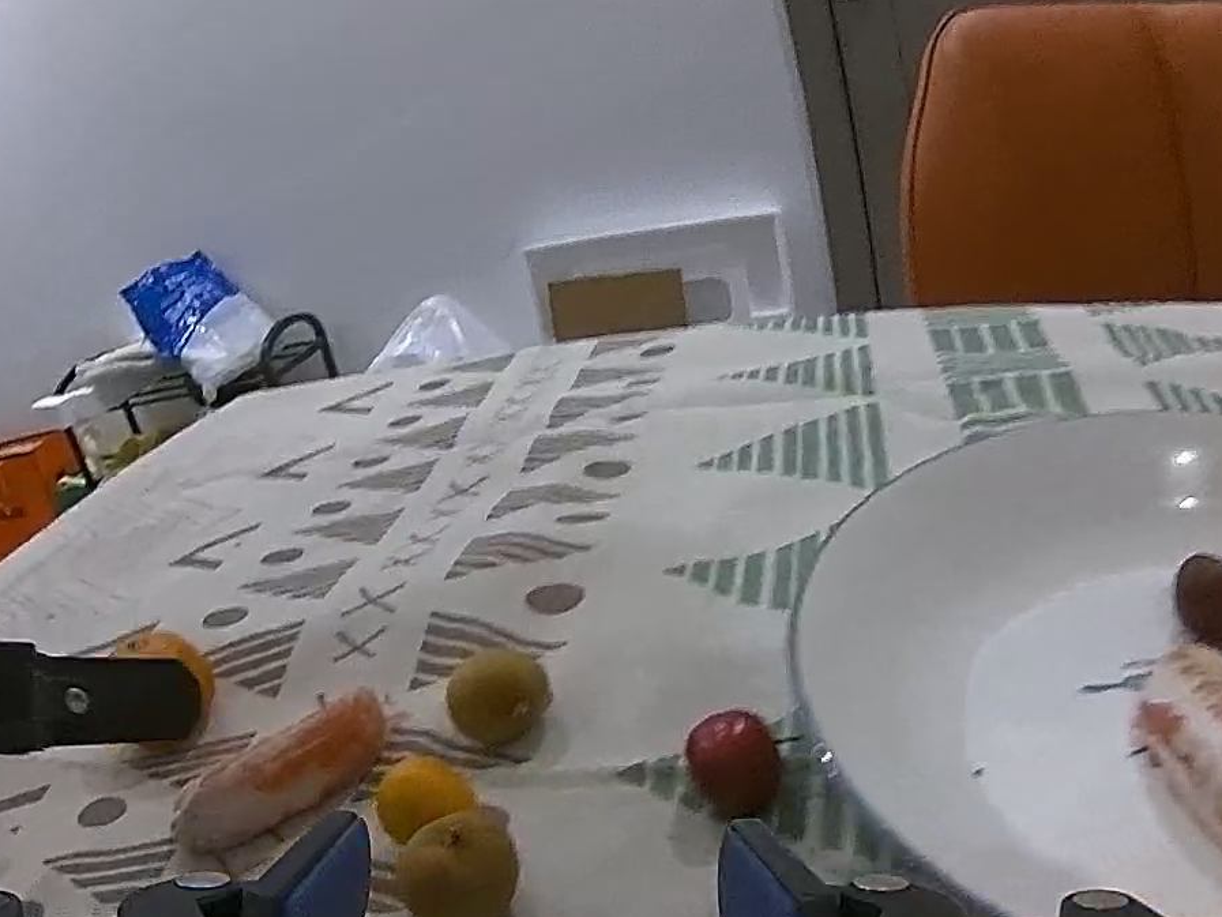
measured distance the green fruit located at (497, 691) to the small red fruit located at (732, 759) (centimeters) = 7.1
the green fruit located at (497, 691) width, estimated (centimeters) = 2.8
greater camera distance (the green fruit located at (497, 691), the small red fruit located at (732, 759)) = green fruit
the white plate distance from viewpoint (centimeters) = 25.0
